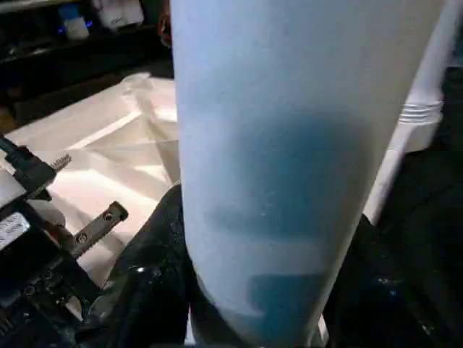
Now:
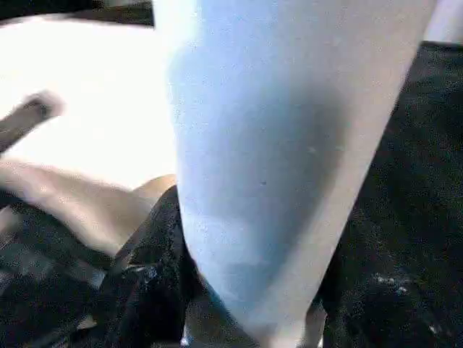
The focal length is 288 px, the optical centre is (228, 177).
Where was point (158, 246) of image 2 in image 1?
on the gripper
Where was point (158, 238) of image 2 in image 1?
on the gripper
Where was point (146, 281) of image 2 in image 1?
on the gripper
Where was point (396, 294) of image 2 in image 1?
on the gripper
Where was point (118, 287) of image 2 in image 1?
on the gripper
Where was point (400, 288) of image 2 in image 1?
on the gripper
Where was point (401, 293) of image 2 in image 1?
on the gripper
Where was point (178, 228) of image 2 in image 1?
on the gripper
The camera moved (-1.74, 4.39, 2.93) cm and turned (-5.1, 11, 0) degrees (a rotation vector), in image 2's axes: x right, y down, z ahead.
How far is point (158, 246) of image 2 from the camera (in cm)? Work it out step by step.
Same point in image 1: it moves with the camera, so can't triangulate
Estimated depth: about 6.9 cm
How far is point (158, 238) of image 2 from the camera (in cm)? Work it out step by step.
Same point in image 1: it moves with the camera, so can't triangulate
Estimated depth: about 7.2 cm
